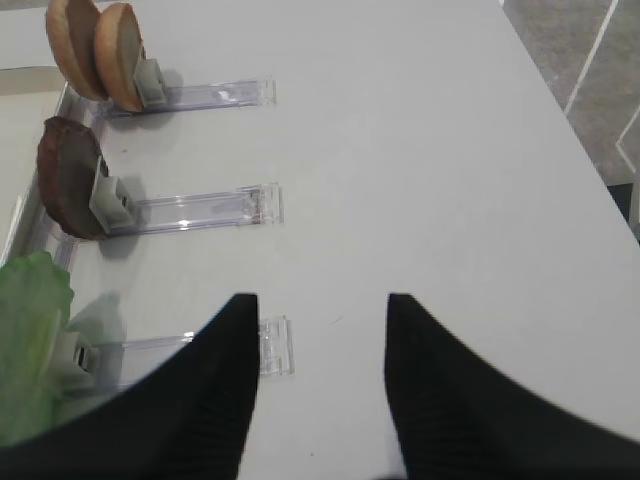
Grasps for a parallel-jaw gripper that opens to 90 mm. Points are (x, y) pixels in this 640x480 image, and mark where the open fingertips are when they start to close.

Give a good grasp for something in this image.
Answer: [[33, 186], [103, 149]]

